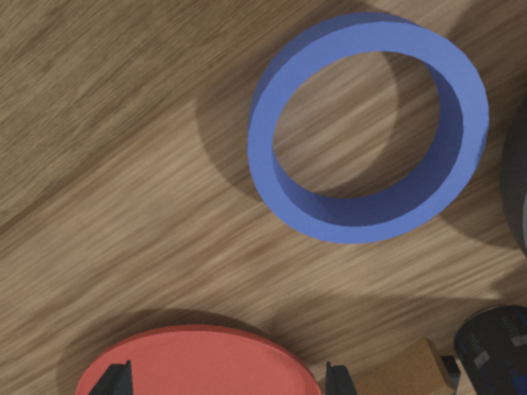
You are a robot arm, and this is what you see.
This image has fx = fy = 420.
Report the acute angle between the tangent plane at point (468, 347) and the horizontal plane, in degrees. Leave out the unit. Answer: 90
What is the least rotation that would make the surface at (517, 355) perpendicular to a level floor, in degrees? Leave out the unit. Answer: 0
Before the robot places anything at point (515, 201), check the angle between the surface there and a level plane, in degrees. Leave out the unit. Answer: 87
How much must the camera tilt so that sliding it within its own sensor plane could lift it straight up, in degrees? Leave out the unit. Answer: 59
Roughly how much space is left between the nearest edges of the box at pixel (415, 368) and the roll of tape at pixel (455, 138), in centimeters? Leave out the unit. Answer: 10.4
